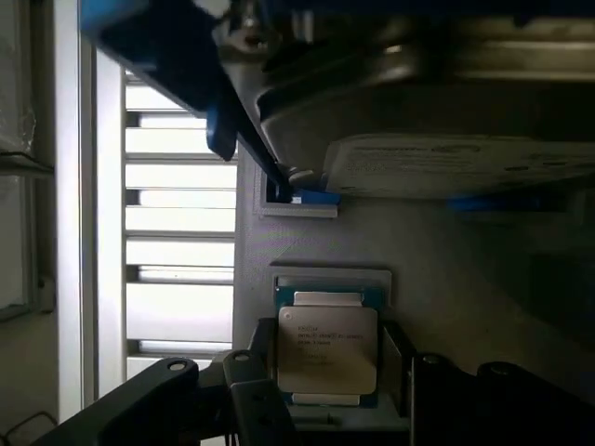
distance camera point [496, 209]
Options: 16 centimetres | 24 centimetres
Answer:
16 centimetres
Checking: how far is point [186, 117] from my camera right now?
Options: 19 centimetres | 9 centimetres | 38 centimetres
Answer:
19 centimetres
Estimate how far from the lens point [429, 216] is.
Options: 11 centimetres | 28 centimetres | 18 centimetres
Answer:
18 centimetres
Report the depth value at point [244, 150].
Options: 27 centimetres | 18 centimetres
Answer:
18 centimetres
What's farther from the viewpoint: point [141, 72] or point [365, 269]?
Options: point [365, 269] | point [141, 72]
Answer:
point [365, 269]
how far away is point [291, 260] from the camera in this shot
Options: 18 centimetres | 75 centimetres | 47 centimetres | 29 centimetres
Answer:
18 centimetres
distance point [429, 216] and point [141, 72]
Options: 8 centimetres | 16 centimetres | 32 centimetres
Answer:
16 centimetres
